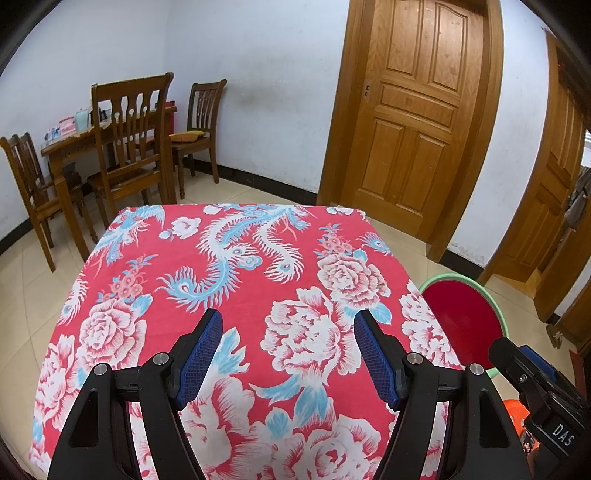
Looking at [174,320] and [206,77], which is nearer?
[174,320]

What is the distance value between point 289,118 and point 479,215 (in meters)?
1.419

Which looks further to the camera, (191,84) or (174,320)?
(191,84)

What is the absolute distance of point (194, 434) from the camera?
147 millimetres

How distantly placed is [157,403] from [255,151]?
6.062 feet

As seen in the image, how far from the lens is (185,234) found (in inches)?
14.91

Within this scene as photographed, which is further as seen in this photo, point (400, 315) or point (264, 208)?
point (264, 208)

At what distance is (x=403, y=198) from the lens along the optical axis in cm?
148.0

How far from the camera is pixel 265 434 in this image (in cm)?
16.1

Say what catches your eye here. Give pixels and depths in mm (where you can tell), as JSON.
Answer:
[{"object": "wooden dining table", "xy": [70, 148]}, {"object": "flowered tablecloth", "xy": [236, 295], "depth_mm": 291}]

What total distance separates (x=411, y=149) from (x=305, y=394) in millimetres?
1582

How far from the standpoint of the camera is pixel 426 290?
0.396 m

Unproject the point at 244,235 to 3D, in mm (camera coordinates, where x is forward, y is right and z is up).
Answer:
(398, -82, 31)

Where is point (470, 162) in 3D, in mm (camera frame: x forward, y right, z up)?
(944, 1047, 525)

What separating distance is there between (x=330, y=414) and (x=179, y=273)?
270 mm

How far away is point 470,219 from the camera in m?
1.089

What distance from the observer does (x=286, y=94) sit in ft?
4.274

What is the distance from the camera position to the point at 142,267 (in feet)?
0.990
